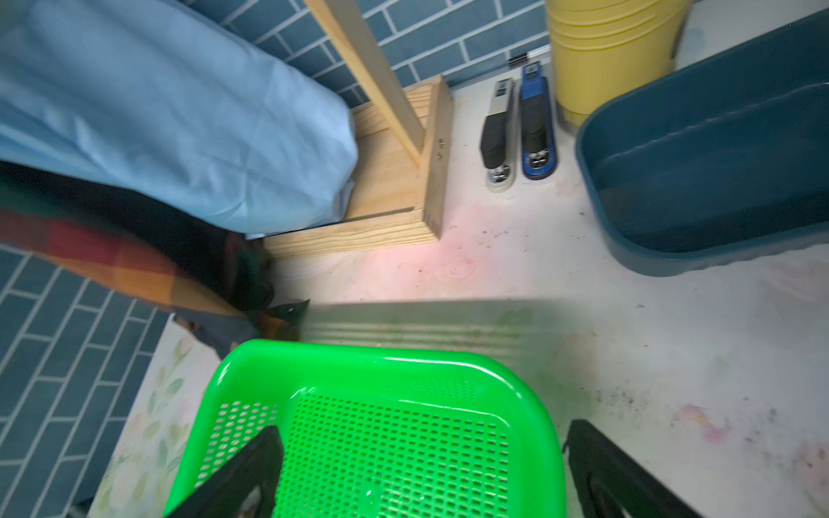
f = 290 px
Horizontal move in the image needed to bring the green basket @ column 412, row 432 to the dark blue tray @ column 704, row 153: right.
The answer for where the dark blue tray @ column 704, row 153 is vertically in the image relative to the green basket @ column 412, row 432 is up.
